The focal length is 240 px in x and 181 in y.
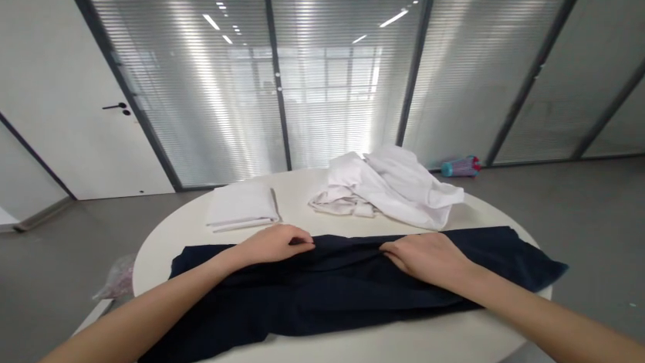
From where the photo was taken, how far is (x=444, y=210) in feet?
1.667

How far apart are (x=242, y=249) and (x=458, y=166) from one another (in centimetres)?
270.6

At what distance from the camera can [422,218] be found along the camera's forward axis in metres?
0.511

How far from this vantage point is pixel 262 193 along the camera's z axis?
0.651 m

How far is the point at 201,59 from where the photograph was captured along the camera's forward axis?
3435mm

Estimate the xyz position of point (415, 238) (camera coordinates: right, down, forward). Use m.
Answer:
(0.121, 0.100, 0.314)

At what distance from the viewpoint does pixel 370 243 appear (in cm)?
44.7

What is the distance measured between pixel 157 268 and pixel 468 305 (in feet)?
1.618

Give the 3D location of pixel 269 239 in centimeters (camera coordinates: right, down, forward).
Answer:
(-7.5, 11.0, 33.2)

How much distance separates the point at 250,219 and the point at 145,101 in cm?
209.3

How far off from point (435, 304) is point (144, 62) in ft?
7.989

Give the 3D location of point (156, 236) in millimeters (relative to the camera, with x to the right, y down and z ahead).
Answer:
(-357, 156, 491)

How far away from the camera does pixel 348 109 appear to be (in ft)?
23.639

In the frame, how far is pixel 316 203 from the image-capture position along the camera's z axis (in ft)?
1.954

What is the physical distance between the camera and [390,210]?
0.538 metres

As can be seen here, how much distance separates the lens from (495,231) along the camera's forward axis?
47.9 cm
